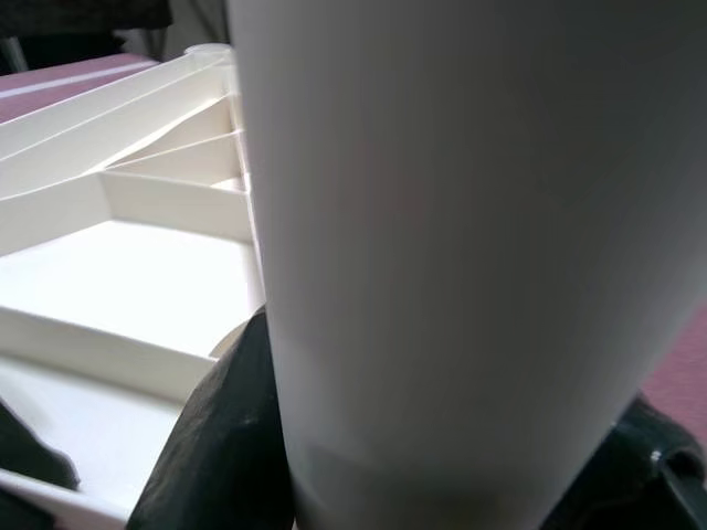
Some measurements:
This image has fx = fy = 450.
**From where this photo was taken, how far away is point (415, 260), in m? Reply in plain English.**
Maybe 0.048m.

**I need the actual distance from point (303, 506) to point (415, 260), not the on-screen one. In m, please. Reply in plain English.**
roughly 0.041m

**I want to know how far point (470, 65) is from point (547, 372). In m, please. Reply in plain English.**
About 0.037m, straight-line.

